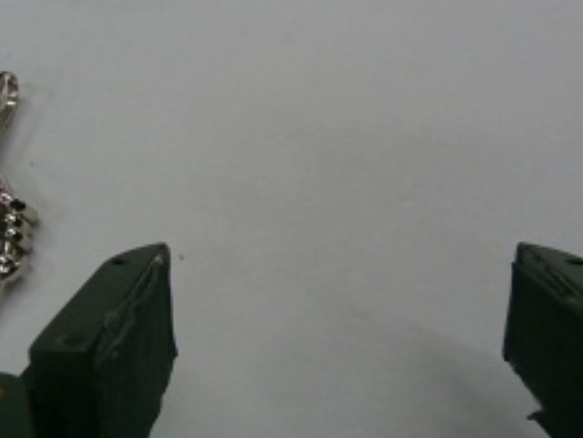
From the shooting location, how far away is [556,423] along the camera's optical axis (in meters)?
0.082

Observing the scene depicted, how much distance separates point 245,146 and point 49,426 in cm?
11.1

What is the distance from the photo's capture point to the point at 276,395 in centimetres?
12.3

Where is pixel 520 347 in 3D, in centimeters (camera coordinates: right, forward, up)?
(3.8, 9.1, -2.2)

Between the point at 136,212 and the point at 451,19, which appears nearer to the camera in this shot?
the point at 136,212

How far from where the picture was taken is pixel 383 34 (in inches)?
7.30

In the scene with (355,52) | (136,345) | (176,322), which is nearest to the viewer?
(136,345)

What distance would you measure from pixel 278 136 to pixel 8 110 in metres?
0.088

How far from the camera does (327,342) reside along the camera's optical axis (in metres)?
0.129

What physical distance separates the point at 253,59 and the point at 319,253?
0.253 feet

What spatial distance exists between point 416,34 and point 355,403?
0.402 ft

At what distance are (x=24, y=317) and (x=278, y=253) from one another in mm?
67

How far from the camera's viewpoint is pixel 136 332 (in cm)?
7.6

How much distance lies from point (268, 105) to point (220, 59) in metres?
0.028

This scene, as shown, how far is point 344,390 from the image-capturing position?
0.400 ft

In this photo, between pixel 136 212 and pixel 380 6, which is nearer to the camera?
pixel 136 212

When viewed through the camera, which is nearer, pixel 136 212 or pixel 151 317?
pixel 151 317

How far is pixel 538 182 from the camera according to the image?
0.148m

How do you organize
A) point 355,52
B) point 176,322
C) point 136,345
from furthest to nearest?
point 355,52 > point 176,322 > point 136,345

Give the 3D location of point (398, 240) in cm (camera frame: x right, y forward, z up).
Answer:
(2.7, 14.2, -0.6)

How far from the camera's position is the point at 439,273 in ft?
0.446

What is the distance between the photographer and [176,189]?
0.158 metres

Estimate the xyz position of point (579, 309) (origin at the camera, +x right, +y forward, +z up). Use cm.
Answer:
(4.0, 7.6, -1.3)
